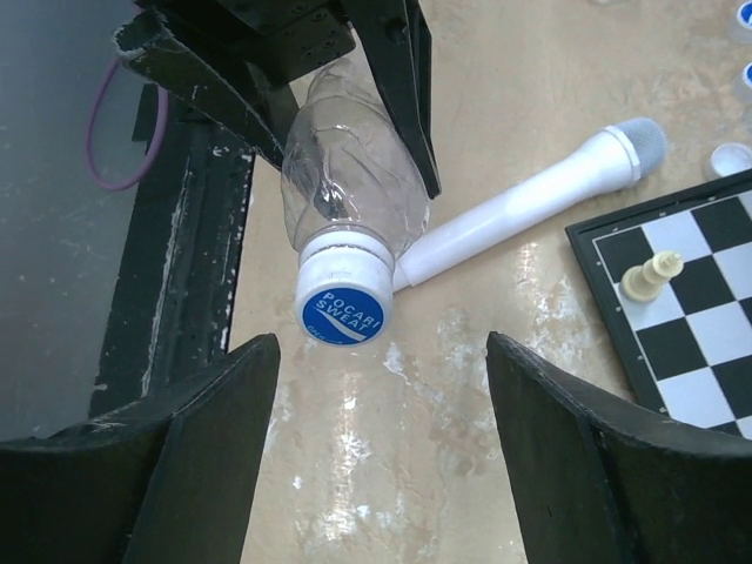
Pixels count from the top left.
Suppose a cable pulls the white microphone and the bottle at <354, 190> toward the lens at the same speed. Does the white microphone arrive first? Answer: no
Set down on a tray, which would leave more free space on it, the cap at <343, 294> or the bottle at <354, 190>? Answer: the cap
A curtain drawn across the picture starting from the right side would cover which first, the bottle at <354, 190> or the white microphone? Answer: the white microphone
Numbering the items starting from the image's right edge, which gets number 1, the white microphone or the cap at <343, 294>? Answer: the white microphone
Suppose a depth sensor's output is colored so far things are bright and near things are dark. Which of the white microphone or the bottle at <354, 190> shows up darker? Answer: the bottle
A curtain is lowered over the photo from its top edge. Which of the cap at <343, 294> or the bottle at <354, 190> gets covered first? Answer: the bottle
